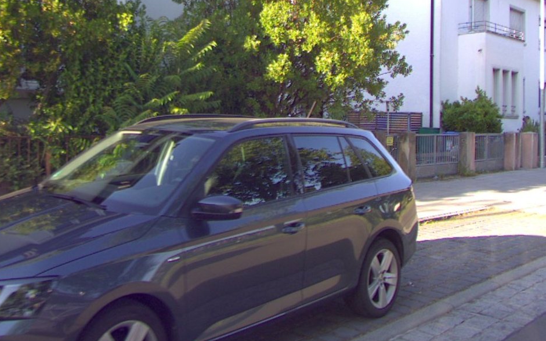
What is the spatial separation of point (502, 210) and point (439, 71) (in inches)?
496

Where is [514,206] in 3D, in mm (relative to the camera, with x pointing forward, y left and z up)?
(11160, -4145, -563)

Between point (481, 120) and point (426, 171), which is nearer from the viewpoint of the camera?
point (426, 171)

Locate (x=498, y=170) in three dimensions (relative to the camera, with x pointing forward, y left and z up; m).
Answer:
(17.91, -6.26, 0.08)

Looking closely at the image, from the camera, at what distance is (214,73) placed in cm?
954

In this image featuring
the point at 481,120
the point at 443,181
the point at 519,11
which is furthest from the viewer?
the point at 519,11

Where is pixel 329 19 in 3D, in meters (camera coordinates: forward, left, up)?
(10.85, -1.02, 2.71)

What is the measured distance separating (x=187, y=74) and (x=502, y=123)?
1565cm

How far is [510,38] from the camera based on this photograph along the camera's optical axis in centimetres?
2413

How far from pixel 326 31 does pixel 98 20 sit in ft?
15.3

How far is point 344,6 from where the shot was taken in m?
9.87

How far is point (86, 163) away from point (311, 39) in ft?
19.7

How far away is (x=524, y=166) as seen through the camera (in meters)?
19.6

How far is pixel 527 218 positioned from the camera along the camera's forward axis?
9.92m

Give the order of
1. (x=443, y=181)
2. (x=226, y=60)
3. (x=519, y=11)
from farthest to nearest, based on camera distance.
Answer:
(x=519, y=11), (x=443, y=181), (x=226, y=60)

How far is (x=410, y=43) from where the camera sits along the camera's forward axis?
75.3 ft

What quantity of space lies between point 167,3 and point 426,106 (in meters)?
13.4

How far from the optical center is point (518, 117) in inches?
990

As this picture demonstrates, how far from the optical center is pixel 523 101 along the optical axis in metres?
25.4

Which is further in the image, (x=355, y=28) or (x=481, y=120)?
(x=481, y=120)

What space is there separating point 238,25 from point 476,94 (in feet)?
51.5

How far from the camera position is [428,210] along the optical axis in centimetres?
994

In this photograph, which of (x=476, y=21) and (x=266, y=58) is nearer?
(x=266, y=58)
